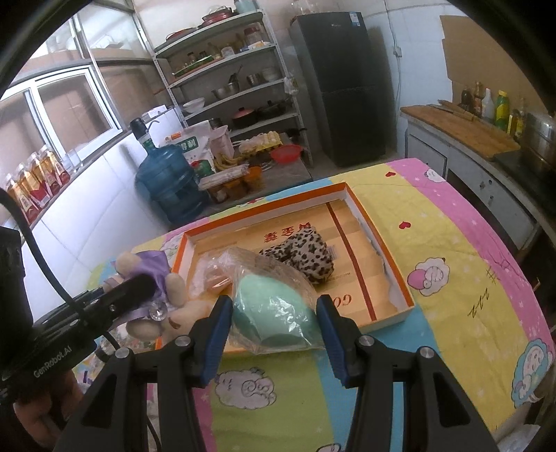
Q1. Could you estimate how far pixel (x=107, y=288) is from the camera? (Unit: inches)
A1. 4.7

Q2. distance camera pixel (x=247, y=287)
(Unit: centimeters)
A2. 11.5

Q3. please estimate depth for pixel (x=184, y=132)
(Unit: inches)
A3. 43.3

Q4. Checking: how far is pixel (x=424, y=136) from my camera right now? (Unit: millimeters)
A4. 731

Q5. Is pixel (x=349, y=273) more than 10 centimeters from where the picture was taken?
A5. Yes

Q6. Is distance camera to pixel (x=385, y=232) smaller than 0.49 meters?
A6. Yes

